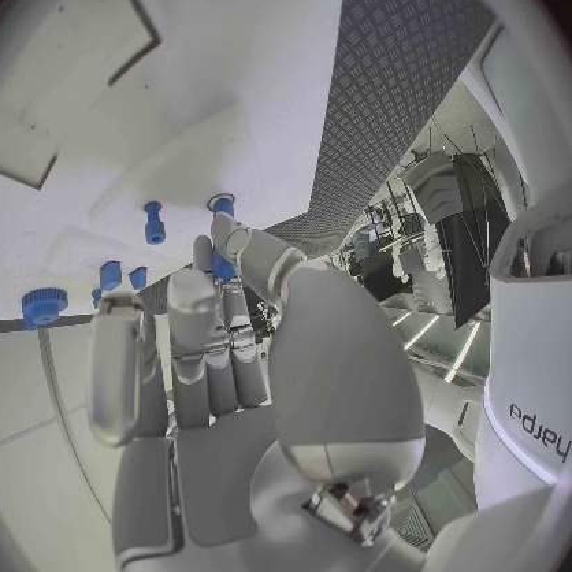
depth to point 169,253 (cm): 17.2
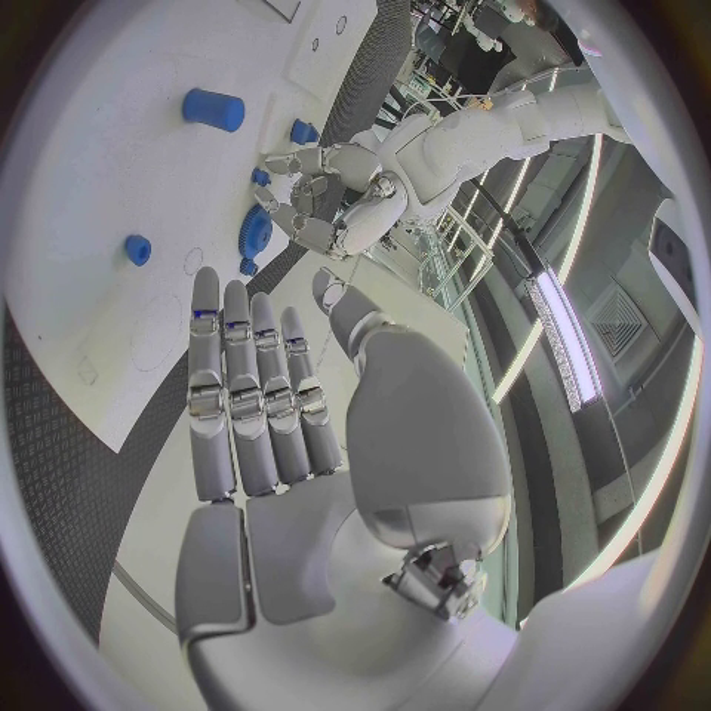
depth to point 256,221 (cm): 21.0
